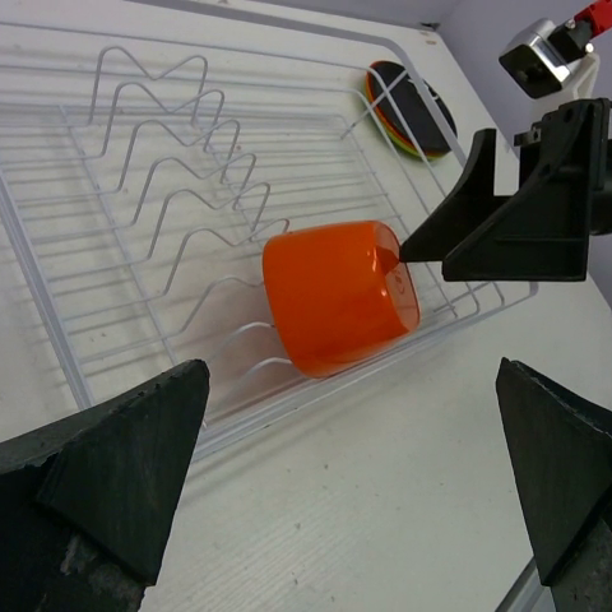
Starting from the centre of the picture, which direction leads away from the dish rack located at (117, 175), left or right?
Right.

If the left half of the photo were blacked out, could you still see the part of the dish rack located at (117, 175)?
No.

